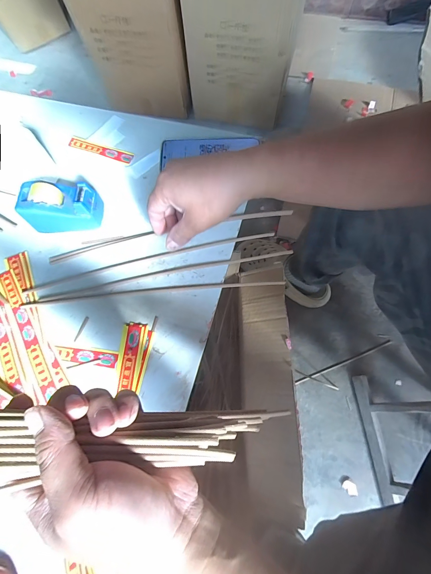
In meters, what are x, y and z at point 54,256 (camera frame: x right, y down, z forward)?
(-0.229, -0.043, 0.398)

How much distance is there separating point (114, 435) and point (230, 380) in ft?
1.592

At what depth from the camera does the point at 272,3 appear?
0.685 metres

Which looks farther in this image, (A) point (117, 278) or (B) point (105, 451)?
(A) point (117, 278)

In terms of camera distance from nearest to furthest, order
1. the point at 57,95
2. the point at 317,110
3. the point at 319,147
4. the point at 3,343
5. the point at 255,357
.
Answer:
the point at 319,147 < the point at 3,343 < the point at 255,357 < the point at 317,110 < the point at 57,95

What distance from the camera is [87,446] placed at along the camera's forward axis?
0.182 meters

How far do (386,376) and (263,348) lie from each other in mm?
435

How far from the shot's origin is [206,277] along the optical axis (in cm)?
38.0

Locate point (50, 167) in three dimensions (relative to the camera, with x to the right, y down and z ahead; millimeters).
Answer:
(-263, -191, 445)

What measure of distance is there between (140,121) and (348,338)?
0.716m

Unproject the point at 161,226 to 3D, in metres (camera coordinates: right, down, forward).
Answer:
(-0.069, -0.078, 0.361)

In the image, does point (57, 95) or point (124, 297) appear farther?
point (57, 95)

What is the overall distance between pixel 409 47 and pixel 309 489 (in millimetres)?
1576

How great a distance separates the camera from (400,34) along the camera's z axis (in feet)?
3.609

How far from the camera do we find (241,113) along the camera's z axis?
3.196 feet

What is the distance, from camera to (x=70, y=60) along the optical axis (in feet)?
3.833

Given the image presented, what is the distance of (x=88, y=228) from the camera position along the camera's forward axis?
1.352 feet

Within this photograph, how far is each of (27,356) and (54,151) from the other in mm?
323

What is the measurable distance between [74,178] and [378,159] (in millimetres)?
423

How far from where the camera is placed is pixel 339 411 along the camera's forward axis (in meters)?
0.708

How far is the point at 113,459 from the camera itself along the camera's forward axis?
181 mm

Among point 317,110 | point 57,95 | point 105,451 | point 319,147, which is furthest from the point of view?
point 57,95

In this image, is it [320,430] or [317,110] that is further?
[317,110]
